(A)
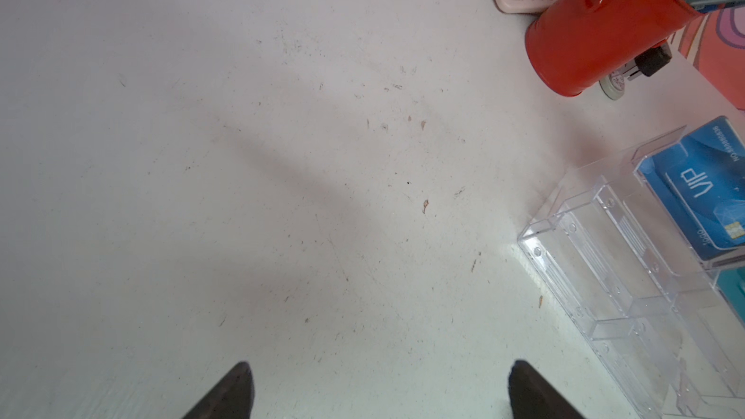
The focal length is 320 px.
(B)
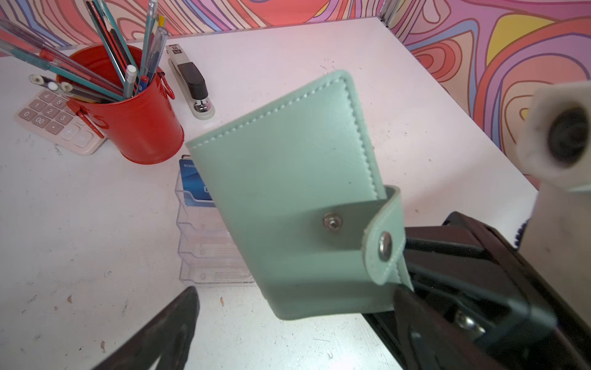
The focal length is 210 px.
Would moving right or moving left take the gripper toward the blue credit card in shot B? left
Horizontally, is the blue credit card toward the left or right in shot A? right
